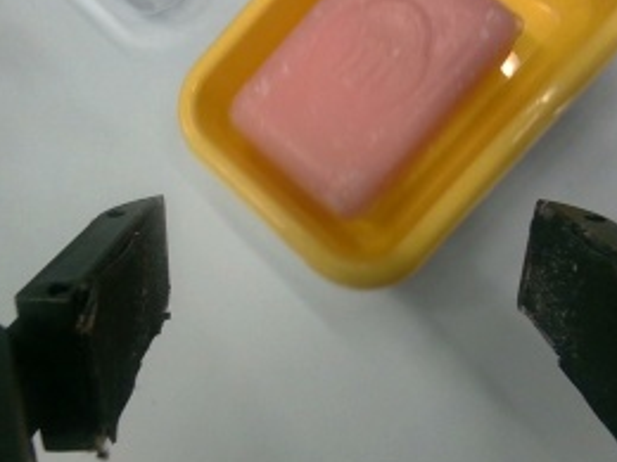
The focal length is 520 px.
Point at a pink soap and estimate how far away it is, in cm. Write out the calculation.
Pixel: (373, 69)
Edge pixels: (308, 14), (435, 125)
Apparent size = sqrt((435 - 308)**2 + (125 - 14)**2) = 169 px
True size ~ 5.0 cm
Distance = focal length * true size / apparent size = 520 * 5.0 / 169 = 15.4 cm
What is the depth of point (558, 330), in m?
0.09
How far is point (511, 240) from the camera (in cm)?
17.2
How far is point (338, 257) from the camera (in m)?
0.15
